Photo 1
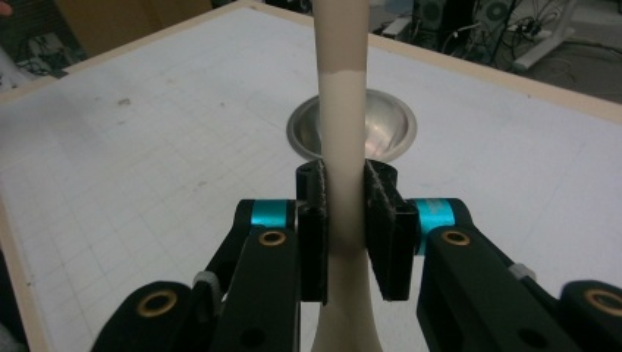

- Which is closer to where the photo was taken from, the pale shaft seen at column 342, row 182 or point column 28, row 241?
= pale shaft seen at column 342, row 182
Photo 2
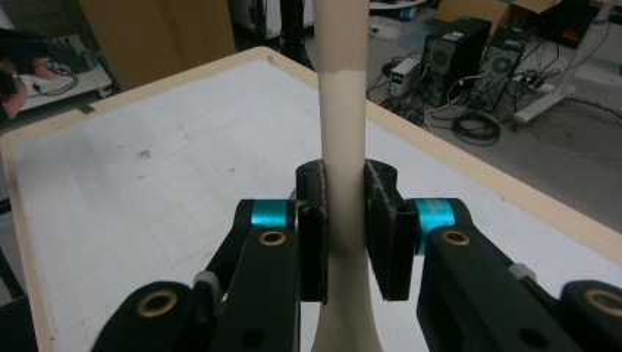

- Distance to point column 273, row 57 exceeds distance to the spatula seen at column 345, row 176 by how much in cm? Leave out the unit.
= 69.5
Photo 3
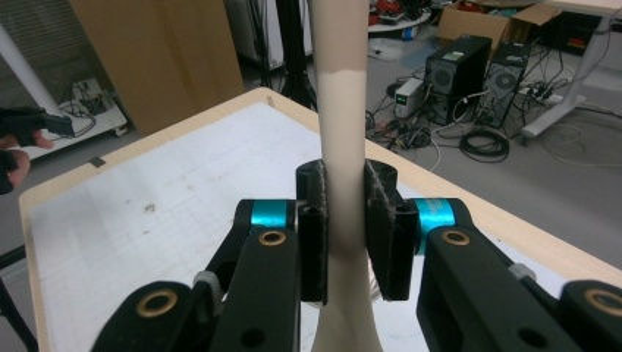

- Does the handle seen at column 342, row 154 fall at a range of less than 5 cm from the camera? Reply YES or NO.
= NO.
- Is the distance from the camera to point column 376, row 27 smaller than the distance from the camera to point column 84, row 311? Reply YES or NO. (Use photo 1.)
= NO.
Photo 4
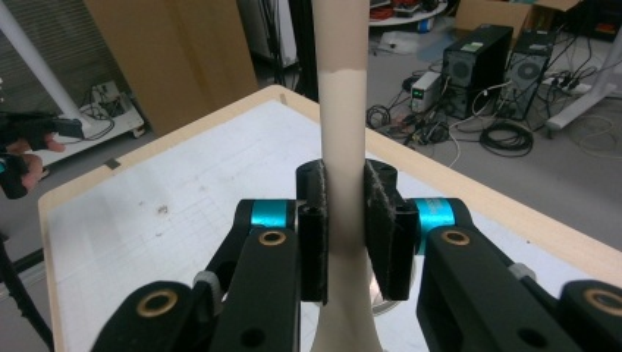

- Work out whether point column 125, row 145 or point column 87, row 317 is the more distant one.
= point column 125, row 145
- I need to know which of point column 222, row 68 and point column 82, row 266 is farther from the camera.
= point column 222, row 68
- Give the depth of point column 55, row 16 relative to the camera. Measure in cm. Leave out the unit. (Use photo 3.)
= 204.2
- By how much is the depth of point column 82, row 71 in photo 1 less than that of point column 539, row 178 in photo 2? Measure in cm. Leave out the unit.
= 78.7
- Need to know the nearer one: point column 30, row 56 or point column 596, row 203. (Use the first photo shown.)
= point column 596, row 203
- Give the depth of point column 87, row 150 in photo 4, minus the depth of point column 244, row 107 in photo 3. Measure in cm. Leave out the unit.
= 119.8
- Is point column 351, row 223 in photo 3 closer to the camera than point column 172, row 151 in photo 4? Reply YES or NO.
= YES.
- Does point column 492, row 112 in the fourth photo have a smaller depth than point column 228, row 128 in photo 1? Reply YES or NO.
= NO.
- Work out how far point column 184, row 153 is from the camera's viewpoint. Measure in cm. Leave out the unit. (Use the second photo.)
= 51.1
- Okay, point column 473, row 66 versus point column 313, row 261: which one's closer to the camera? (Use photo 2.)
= point column 313, row 261
